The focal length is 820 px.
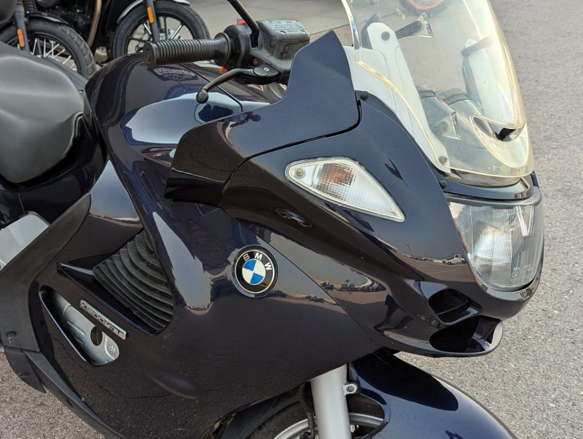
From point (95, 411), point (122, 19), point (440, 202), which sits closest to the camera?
point (440, 202)

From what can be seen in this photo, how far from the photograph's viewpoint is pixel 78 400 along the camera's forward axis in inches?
80.1

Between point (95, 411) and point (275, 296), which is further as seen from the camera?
point (95, 411)

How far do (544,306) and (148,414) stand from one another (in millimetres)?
2093

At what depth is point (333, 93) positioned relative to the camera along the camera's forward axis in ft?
4.79

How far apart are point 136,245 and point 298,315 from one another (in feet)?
1.64

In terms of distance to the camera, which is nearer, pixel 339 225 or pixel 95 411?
pixel 339 225

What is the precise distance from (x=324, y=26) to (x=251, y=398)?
650 cm

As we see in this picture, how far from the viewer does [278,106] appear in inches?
58.6

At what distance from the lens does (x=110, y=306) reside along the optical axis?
184 cm

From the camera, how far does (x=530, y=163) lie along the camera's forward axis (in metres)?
1.58

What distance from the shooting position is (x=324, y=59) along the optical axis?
1492 millimetres

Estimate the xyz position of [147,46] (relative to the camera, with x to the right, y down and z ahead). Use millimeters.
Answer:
(-269, -323, 1532)

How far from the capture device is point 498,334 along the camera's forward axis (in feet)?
5.18

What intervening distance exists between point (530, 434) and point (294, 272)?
1523 mm

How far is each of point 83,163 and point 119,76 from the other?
346mm

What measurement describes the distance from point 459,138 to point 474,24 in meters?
0.29

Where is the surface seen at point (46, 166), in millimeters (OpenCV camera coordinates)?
(-651, -141, 2136)

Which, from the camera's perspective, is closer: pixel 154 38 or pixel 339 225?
pixel 339 225

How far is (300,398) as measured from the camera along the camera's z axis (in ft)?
5.66

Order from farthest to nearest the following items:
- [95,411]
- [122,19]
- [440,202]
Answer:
[122,19] > [95,411] > [440,202]

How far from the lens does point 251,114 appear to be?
1.52m

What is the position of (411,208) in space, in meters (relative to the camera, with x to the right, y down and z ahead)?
(0.20, -0.02, 1.41)
